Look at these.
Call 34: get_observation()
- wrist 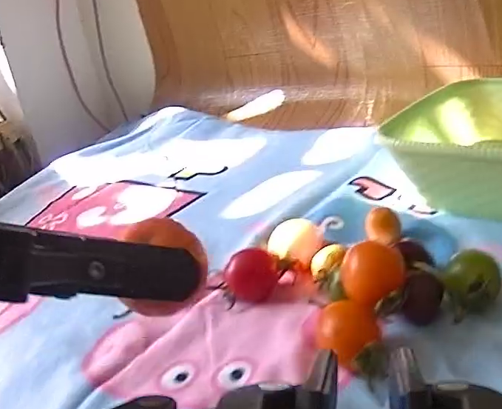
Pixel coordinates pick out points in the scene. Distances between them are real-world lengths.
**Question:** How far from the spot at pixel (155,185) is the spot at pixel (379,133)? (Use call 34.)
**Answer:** ~25.1 cm.

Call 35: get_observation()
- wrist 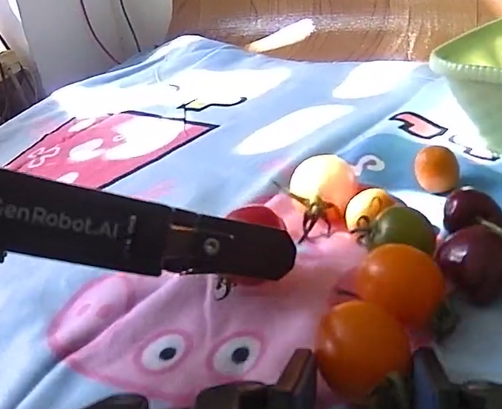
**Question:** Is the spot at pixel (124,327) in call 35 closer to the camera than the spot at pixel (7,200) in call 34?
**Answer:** Yes.

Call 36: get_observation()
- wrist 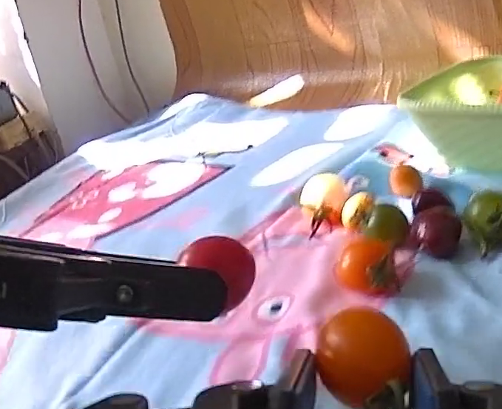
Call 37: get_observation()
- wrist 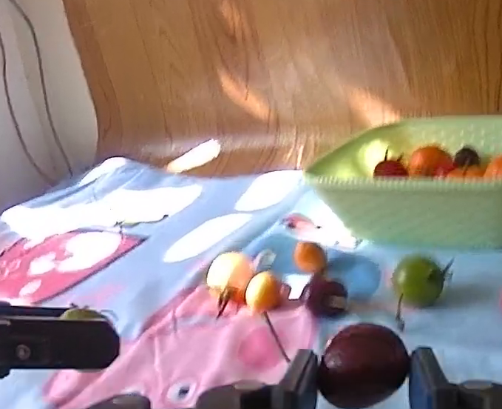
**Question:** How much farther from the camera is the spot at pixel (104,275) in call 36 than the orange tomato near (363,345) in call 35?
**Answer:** 2.5 cm.

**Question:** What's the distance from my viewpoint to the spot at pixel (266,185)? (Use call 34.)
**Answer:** ~45.5 cm.

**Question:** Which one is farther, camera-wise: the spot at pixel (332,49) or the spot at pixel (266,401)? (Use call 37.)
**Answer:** The spot at pixel (332,49).

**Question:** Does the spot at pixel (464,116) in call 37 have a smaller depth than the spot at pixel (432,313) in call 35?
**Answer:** No.

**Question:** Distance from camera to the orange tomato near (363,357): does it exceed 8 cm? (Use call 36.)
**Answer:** Yes.

